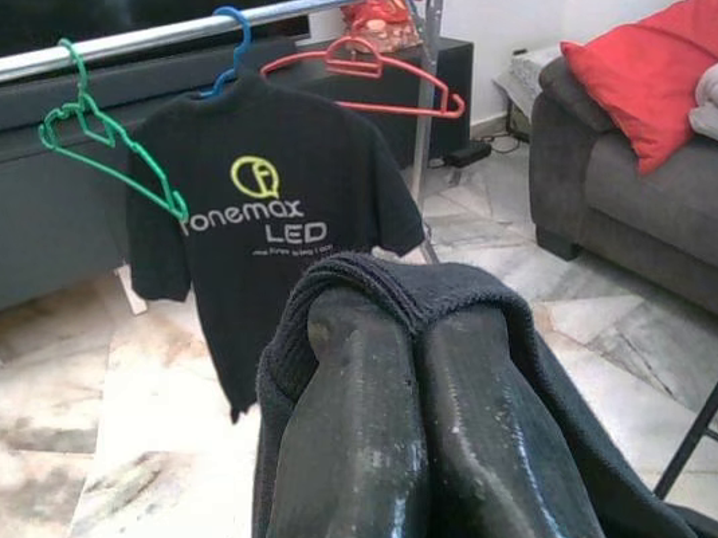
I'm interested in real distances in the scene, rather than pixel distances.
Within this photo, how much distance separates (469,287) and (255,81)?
674 mm

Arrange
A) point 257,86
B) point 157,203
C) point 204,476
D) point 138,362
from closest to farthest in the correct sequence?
1. point 257,86
2. point 157,203
3. point 204,476
4. point 138,362

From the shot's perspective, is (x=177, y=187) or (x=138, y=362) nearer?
(x=177, y=187)

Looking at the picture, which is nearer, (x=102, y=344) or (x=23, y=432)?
(x=23, y=432)

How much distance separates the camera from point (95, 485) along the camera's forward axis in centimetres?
104.8

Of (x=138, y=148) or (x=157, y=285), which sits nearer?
(x=138, y=148)

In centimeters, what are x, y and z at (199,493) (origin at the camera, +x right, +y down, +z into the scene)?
(-30.3, 42.4, 102.1)

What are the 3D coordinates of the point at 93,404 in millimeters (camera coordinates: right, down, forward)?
(-597, 304, 1210)

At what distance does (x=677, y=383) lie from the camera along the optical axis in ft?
3.828

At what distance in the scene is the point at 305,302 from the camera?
9.6 cm

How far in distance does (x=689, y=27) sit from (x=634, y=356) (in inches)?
31.57

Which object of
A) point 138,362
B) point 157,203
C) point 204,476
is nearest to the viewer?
point 157,203

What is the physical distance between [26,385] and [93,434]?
0.266 meters

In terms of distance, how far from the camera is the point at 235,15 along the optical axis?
0.641 meters

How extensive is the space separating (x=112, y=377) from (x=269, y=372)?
1.310 metres

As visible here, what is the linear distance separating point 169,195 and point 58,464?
0.683 m

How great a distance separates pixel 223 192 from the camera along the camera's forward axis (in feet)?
2.610

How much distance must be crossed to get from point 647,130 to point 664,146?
2.04 inches

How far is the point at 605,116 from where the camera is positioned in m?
1.279

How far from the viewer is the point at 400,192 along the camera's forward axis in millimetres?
749

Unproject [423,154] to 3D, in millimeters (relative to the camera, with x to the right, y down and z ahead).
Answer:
(131, -234, 1104)

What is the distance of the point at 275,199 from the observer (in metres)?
0.786

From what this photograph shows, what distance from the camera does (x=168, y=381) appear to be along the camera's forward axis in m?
1.248
